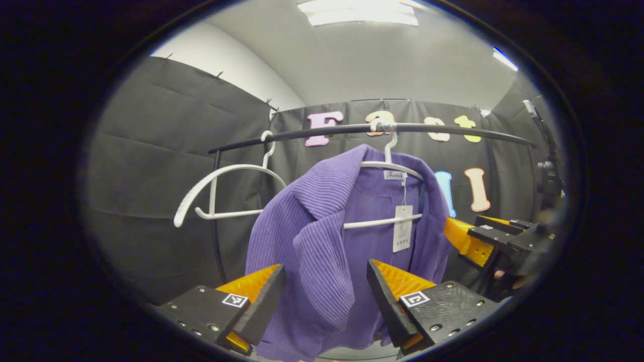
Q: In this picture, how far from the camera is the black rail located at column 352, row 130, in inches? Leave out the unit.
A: 11
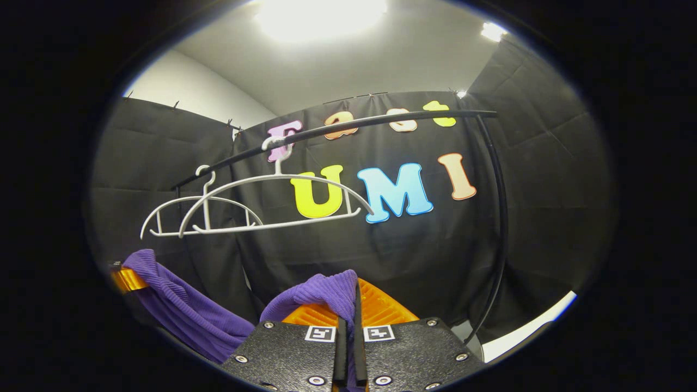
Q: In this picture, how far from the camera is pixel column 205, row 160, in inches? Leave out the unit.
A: 35
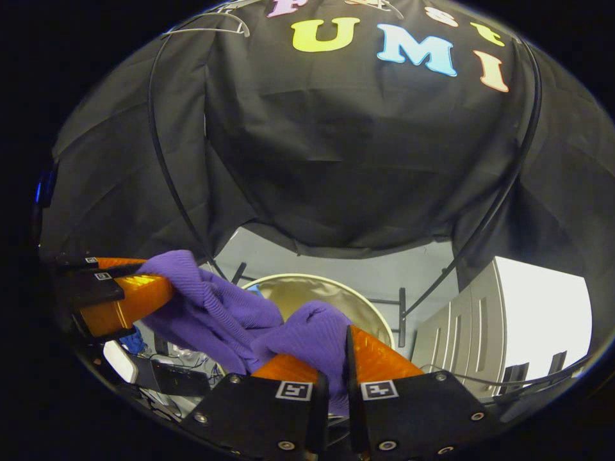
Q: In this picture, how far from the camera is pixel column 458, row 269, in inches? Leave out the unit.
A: 39
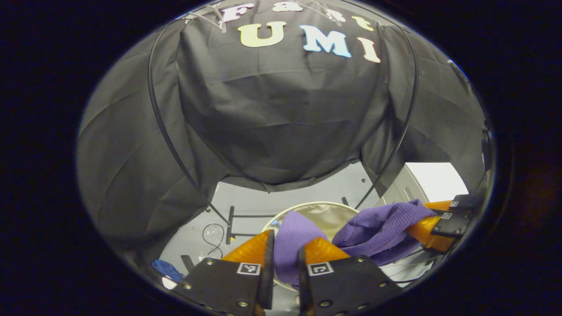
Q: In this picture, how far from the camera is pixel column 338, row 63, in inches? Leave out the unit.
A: 21
